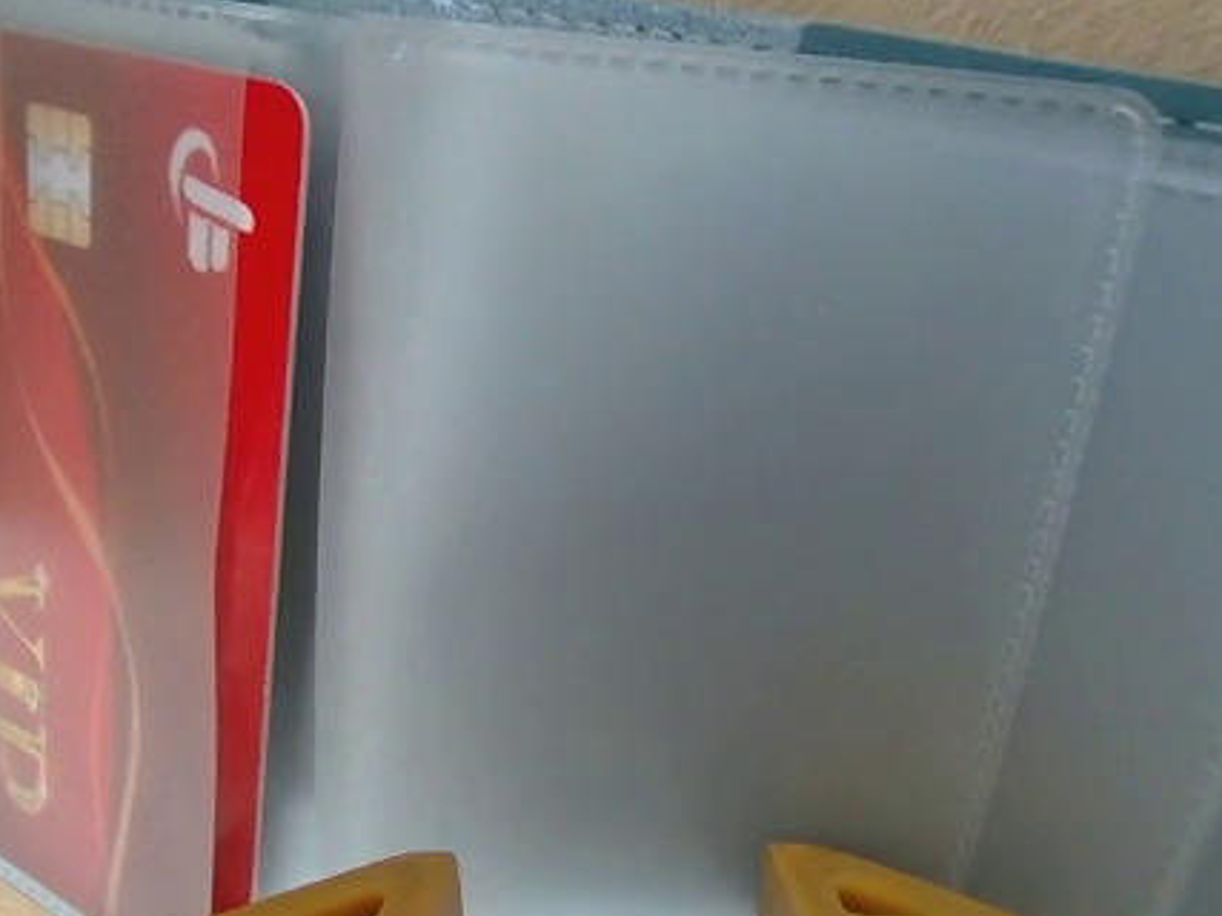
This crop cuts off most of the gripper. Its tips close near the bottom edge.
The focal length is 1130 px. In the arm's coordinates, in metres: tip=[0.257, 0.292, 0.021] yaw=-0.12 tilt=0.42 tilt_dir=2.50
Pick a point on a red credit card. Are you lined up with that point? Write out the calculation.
Red credit card: pixel (87, 201)
Where the gripper would land: (627, 879)
Offset right in the image ≈ -0.048 m
Offset up in the image ≈ 0.057 m
Image right, in the arm's axes = (cos(yaw), sin(yaw)) = (cos(-0.12), sin(-0.12)) = (0.993, -0.120)
Image up, in the arm's axes = (-sin(yaw), cos(yaw)) = (0.120, 0.993)
Move = offset right × image right + offset up × image up = -0.048 × (0.993, -0.120) + 0.057 × (0.120, 0.993) = (-0.041, 0.062) m
Goal = tip + move = (0.257, 0.292) + (-0.041, 0.062) = (0.216, 0.354) m
Length of the move = √((-0.041)² + 0.062²) = 0.074 m
Lined up (within 0.02 m)? 0.074 ≥ 0.02, so no
